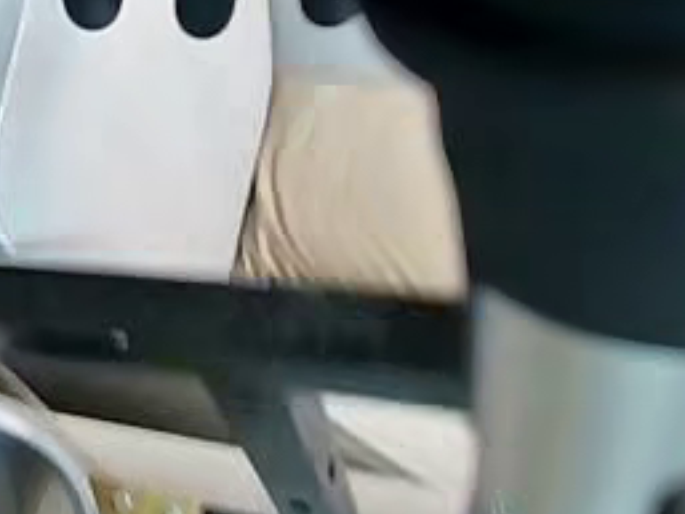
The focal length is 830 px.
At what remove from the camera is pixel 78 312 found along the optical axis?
0.217m

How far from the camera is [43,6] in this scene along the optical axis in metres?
0.529

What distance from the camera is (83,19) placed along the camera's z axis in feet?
0.529

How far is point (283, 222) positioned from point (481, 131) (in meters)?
0.776

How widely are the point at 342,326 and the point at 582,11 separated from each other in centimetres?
15.7

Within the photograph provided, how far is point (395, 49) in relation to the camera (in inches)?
2.59

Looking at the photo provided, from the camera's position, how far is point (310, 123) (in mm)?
890

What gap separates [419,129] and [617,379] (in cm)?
83.0

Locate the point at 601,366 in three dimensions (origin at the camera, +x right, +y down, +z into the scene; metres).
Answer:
(0.022, 0.009, 0.078)

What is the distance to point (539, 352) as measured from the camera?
8.1 cm

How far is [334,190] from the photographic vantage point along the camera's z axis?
2.798ft

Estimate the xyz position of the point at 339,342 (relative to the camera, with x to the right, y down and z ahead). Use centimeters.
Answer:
(-0.1, 2.0, 20.2)

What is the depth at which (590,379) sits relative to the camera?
0.080 meters

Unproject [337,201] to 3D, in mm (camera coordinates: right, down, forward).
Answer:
(-6, -57, 846)

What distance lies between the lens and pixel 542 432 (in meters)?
0.089
